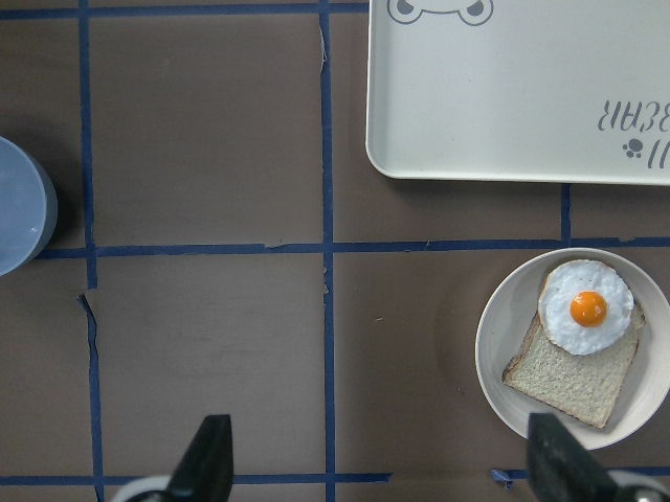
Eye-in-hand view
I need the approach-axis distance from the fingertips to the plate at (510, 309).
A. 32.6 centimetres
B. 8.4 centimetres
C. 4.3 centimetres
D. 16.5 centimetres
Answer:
A
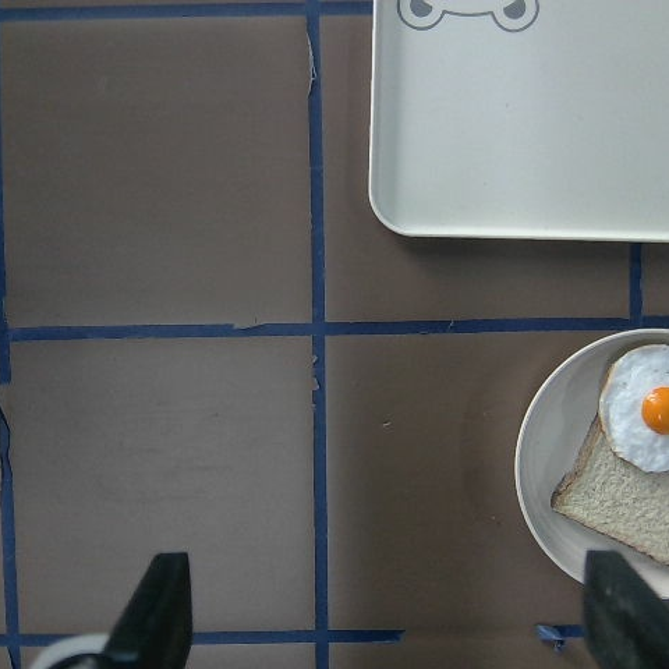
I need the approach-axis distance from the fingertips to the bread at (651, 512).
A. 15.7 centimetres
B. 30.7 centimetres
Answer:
B
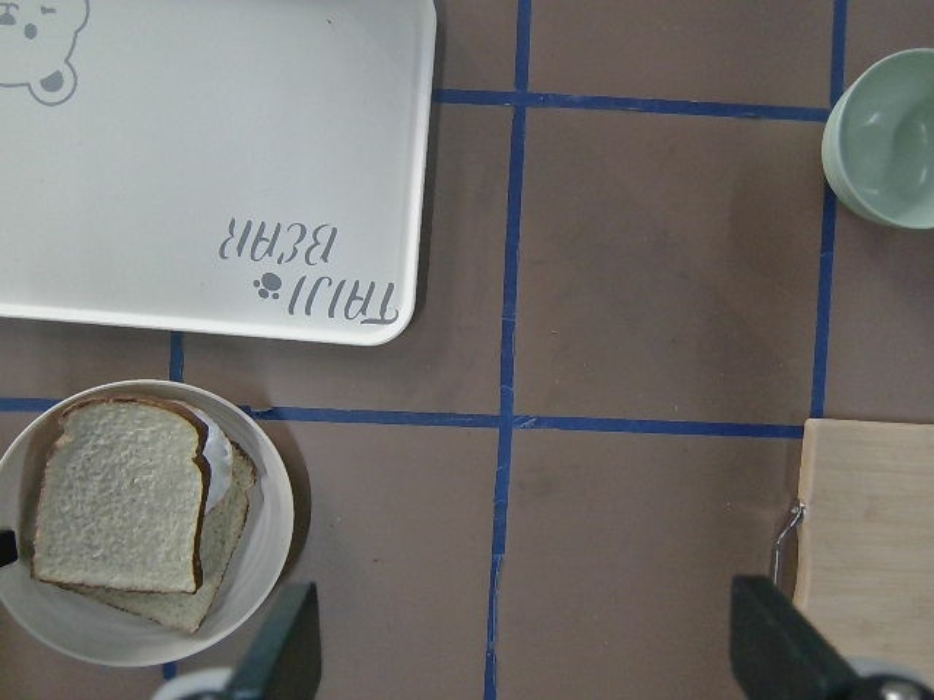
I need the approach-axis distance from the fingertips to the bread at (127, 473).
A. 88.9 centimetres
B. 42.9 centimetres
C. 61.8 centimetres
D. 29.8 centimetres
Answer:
D
